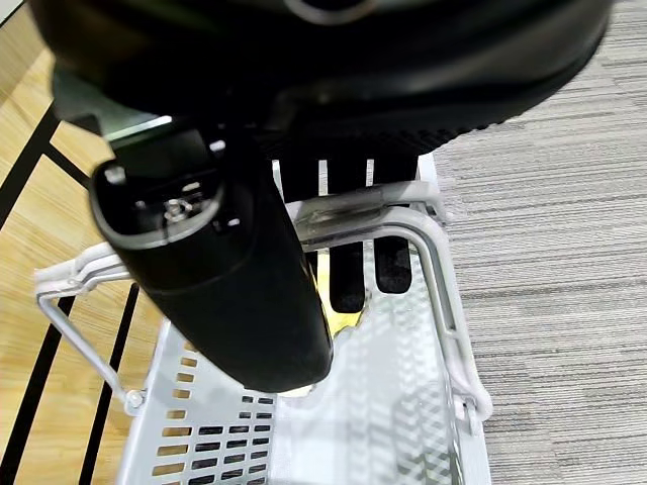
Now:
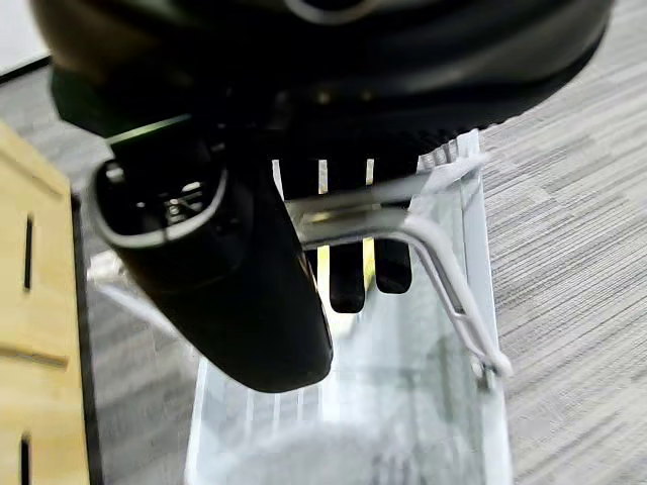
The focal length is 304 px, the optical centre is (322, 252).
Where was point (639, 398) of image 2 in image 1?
out of view
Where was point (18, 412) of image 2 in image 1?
hidden
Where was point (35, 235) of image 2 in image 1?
hidden
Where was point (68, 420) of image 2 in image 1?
hidden
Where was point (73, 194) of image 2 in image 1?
hidden
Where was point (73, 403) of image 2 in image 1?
hidden
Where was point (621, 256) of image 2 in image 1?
out of view
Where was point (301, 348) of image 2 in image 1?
on the gripper
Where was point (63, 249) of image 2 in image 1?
hidden
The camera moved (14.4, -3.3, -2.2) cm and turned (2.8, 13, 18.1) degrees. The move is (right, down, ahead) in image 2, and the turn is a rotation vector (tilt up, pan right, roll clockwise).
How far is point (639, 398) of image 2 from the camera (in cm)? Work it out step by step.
In image 1: out of view, so can't triangulate
Estimated depth ≈ 52.9 cm
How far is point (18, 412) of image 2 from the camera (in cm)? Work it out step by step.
In image 1: hidden, so can't triangulate
Estimated depth ≈ 46.2 cm
